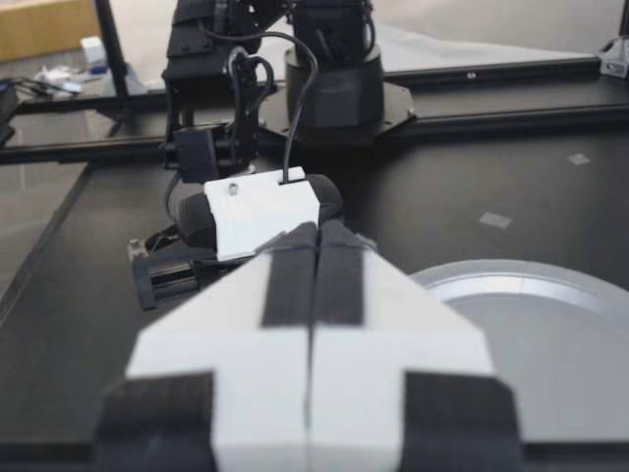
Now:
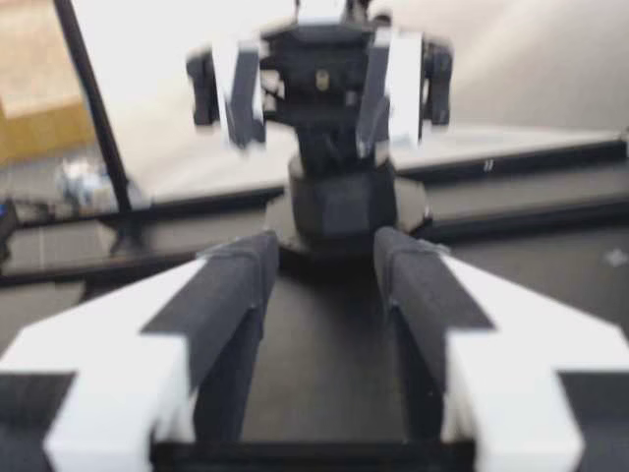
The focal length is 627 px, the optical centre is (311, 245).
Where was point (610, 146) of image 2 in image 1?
[587, 62]
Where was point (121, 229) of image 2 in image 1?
[118, 117]
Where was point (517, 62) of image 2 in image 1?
out of view
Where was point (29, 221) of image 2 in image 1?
[29, 101]
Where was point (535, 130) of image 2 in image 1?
[518, 47]
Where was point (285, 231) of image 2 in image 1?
[279, 121]
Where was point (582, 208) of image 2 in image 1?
[554, 116]
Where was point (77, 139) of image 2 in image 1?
[56, 43]
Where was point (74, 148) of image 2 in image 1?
[53, 54]
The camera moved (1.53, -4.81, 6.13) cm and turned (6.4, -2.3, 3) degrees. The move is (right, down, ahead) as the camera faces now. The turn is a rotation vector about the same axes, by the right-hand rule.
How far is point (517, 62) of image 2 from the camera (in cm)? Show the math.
Same point in image 1: out of view, so can't triangulate
Depth ~ 96.8 cm
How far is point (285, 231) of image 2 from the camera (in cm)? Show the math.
Same point in image 1: (279, 121)
Lens distortion: small
Corrected for the turn = (279, 121) rotated by (-6.4, 2.3, -3) degrees = (300, 194)
Parallax in y = 194 - 231 = -37 px
Pixels from centre = 194 - 245 = -51 px
Depth = (focal length * move down - pixels from centre * move ahead) / parallax = (627 * (-4.81) - (-51) * 6.13) / (-37) = (-3015.87 - (-312.63)) / (-37) = -2703.24 / (-37) = 73.1 cm
